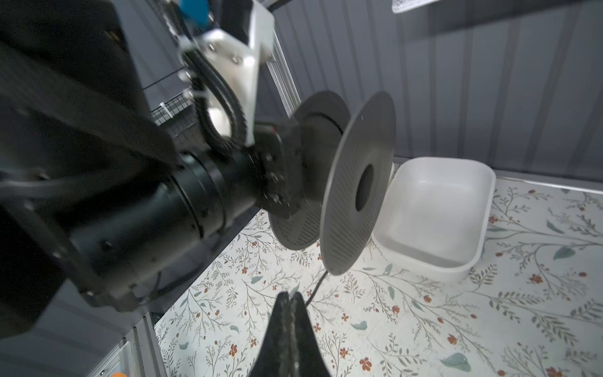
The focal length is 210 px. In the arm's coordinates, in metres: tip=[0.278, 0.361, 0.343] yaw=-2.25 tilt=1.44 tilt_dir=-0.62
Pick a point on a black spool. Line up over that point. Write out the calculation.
Black spool: at (342, 228)
Going straight down, the gripper lands: below the picture
Error right in the picture ≈ 0.026 m
Error up in the picture ≈ 0.107 m
Picture right, in the arm's axes = (cos(yaw), sin(yaw)) = (cos(-2.25), sin(-2.25)) = (-0.628, -0.778)
Picture up, in the arm's axes = (-sin(yaw), cos(yaw)) = (0.778, -0.628)
Move = error right × picture right + error up × picture up = 0.026 × (-0.628, -0.778) + 0.107 × (0.778, -0.628) = (0.067, -0.087) m
Target = tip + move = (0.278, 0.361) + (0.067, -0.087) = (0.345, 0.274) m
Length of the move = √(0.067² + (-0.087)²) = 0.110 m
Lined up already (within 0.02 m)? 0.110 ≥ 0.02, so no
